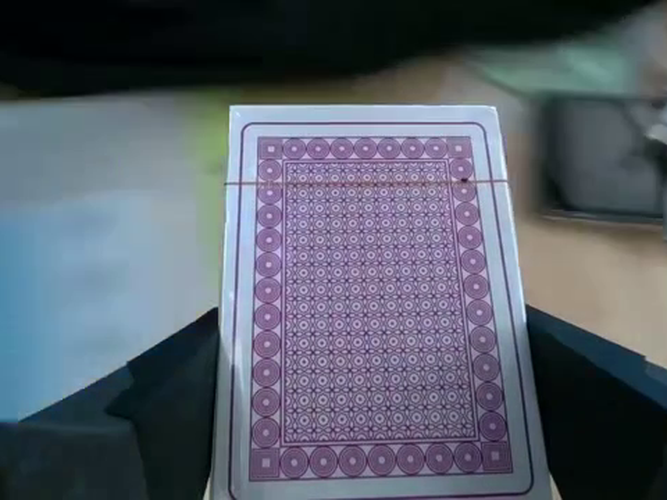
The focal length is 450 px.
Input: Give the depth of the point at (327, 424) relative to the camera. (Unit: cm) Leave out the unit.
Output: 8.4
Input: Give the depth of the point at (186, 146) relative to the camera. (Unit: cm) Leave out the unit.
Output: 23.9
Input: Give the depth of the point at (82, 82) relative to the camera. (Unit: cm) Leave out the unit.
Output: 23.3
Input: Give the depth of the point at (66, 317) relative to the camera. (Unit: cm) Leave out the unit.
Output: 20.7
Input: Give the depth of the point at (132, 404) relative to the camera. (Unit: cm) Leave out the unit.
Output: 6.1
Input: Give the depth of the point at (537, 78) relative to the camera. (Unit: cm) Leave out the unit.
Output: 26.2
